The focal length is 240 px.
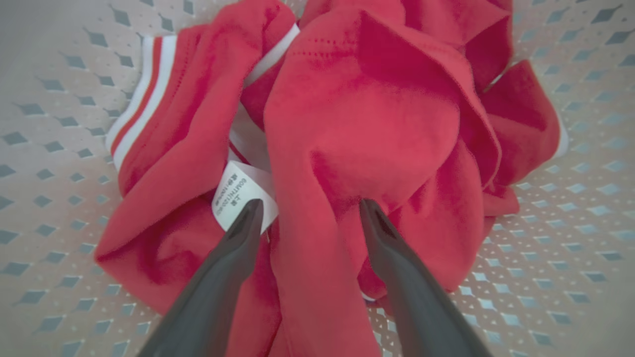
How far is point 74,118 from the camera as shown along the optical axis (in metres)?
0.12

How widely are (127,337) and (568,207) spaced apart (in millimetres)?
227

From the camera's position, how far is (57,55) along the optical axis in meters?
0.09

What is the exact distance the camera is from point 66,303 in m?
0.10

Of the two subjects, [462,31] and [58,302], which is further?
[462,31]

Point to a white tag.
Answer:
(238, 191)

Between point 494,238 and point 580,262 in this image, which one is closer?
point 580,262

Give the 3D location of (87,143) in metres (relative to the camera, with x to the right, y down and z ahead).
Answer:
(-0.134, -0.026, 0.132)

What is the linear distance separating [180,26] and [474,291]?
8.21 inches

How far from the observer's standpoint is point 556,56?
0.11 meters

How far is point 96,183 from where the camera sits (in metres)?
0.14

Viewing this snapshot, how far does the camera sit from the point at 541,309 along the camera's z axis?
0.299 feet

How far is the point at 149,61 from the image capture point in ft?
0.42

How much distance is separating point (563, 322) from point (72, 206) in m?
0.24

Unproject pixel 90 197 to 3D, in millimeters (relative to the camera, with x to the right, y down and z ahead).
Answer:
(-139, 5, 139)

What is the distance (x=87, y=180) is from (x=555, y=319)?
9.60 inches

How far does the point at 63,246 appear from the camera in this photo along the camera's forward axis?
0.12 metres

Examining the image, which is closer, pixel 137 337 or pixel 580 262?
pixel 580 262
